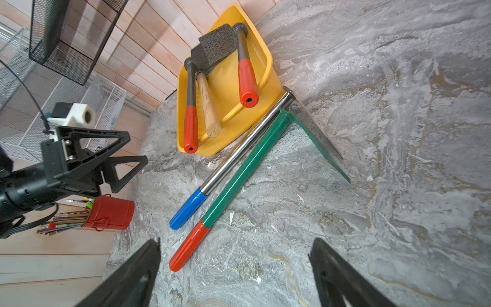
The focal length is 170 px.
Q1. Give the lateral move that would center the gripper on the wooden handle at (212,123). (in cm)
A1. 4.0 centimeters left

Q2. how far is the wooden handle at (212,123) off the gripper line vertically in the hand cam
(in cm)
A2. 0.2 centimeters up

Q3. Camera distance of the wooden handle at (212,123) in cm?
A3. 27.8 centimeters

